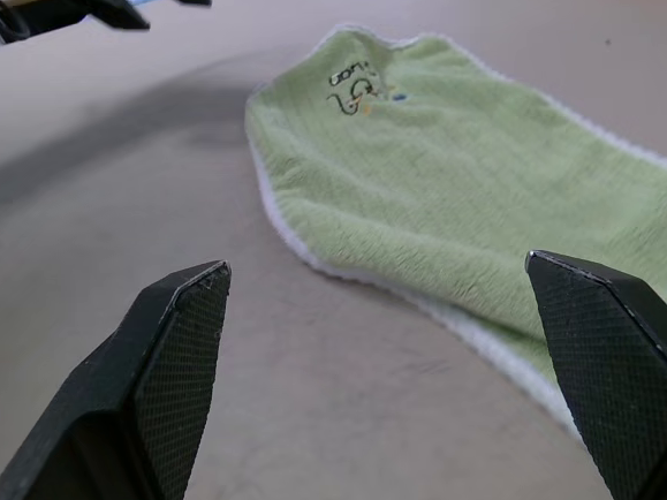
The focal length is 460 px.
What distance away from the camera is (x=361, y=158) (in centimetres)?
26.8

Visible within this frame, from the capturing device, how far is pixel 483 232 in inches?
8.32

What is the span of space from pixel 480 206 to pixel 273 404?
0.135 metres

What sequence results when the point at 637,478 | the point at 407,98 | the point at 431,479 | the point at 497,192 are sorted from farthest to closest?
the point at 407,98 > the point at 497,192 > the point at 431,479 > the point at 637,478

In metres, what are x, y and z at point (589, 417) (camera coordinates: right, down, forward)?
(0.044, 0.029, 0.077)

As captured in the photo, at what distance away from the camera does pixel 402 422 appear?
15.8cm

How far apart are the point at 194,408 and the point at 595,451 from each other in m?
0.068

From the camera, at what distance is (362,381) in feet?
0.561

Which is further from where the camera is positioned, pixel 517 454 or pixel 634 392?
pixel 517 454

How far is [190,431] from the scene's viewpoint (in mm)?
76

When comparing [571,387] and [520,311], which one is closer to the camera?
[571,387]

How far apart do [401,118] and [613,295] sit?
0.240m

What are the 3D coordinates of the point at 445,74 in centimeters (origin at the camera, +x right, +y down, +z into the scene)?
(8.2, -12.9, 33.1)

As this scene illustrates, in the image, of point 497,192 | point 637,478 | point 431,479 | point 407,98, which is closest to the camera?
point 637,478

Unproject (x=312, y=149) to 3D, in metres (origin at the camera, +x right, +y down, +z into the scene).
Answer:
(-0.013, -0.062, 0.280)

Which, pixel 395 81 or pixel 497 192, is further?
pixel 395 81

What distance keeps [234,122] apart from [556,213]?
22.0 cm

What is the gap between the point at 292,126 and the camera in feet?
1.001

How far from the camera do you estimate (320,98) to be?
1.064 feet

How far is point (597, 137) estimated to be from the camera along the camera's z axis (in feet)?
0.834

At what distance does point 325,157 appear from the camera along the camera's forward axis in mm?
272

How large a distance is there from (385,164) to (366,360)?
0.408ft

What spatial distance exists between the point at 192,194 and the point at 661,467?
25.2cm
